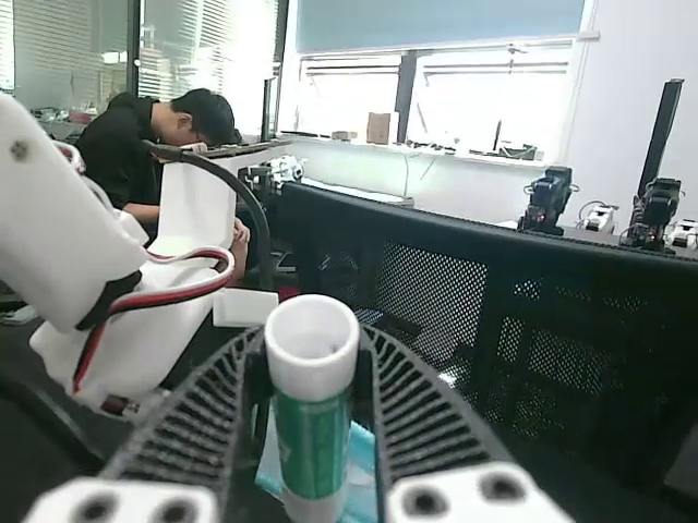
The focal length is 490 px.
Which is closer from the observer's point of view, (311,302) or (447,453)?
(447,453)

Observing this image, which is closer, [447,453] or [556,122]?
[447,453]

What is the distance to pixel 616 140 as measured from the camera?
6.618 ft

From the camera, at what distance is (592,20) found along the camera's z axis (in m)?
2.008

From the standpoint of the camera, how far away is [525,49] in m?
2.222

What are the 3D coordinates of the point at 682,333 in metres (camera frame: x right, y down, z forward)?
(0.263, 0.059, 0.401)

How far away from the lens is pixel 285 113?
3341 millimetres

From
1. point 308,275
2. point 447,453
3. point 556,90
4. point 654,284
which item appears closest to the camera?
point 447,453

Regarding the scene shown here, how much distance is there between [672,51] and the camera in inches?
72.69

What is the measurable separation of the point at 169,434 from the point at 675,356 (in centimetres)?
44.2

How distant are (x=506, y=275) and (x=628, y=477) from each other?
0.748ft

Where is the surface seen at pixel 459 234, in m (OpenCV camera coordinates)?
(0.097, -0.026, 0.471)

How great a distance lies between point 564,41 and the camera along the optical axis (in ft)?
6.883

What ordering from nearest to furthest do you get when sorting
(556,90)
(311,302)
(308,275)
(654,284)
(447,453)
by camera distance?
(447,453) → (311,302) → (654,284) → (308,275) → (556,90)

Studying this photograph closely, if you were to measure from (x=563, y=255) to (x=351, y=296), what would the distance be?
10.16 inches

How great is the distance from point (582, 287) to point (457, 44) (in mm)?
2278

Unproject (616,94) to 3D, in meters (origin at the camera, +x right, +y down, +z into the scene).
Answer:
(1.045, -0.680, 1.997)

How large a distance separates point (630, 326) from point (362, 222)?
26.9 cm

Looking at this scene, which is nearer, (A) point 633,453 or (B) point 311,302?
(B) point 311,302

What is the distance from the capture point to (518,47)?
7.304 ft

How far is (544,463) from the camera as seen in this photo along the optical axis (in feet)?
1.298

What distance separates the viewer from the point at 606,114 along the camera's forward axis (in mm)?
2029

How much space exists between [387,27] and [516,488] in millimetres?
2907
